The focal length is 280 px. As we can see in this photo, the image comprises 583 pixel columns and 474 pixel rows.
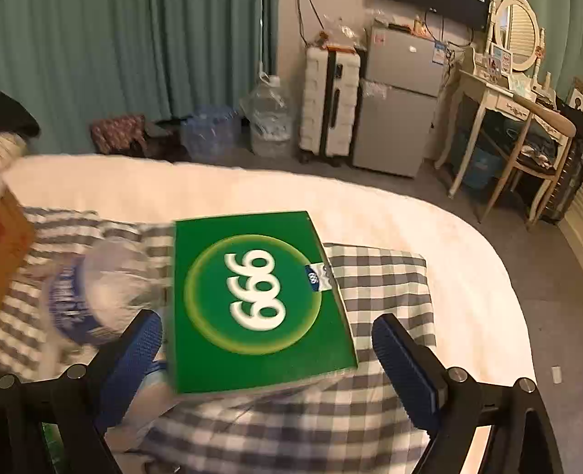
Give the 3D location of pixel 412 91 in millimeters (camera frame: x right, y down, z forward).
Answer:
(606, -701, 1157)

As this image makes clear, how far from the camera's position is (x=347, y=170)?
1.50 meters

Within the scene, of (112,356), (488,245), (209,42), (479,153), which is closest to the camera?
(112,356)

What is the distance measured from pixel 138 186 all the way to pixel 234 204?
12.3 centimetres

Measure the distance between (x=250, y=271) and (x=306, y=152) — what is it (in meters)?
1.47

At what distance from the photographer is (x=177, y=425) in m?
0.13

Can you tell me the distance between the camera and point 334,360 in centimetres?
10.0

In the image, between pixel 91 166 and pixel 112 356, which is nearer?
pixel 112 356

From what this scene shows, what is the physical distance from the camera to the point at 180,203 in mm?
267

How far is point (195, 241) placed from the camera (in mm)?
124

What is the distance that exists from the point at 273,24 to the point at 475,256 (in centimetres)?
171.9

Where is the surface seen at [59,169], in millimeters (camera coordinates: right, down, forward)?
(-351, -104, 312)

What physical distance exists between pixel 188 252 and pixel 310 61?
1.32 m

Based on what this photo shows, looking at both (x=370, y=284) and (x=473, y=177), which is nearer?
(x=370, y=284)

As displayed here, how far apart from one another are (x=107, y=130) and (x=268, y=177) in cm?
162.0

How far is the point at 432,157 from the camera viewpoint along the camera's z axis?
166.8cm

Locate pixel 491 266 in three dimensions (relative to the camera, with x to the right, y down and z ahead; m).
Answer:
(0.201, 0.029, 0.230)

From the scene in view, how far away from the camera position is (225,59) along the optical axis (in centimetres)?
156.9

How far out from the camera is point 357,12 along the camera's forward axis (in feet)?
3.92

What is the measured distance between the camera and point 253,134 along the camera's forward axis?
1506 millimetres

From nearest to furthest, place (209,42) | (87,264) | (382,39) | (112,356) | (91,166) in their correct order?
(112,356) < (87,264) < (91,166) < (382,39) < (209,42)

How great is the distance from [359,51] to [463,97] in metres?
0.68
